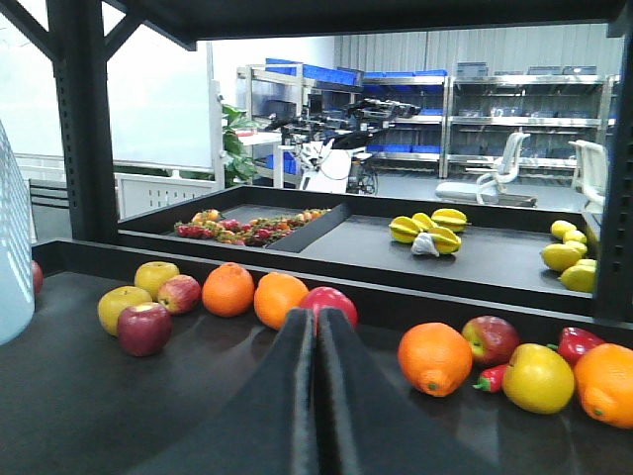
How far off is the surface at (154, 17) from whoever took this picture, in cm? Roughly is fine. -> 125 cm
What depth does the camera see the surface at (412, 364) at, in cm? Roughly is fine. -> 64 cm
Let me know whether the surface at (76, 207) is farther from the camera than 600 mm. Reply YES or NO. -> YES
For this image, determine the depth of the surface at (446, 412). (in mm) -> 617 mm
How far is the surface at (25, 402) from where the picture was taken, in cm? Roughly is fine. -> 62 cm
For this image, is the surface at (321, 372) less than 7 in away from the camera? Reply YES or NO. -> YES
